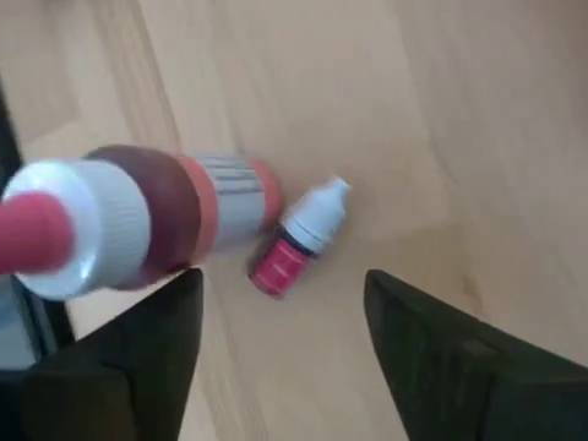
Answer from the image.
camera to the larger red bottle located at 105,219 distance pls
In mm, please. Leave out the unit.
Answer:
74
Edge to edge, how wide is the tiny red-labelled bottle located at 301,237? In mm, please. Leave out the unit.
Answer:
17
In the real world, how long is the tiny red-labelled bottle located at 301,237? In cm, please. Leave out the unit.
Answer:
5
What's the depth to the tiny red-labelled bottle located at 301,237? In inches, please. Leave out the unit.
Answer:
5
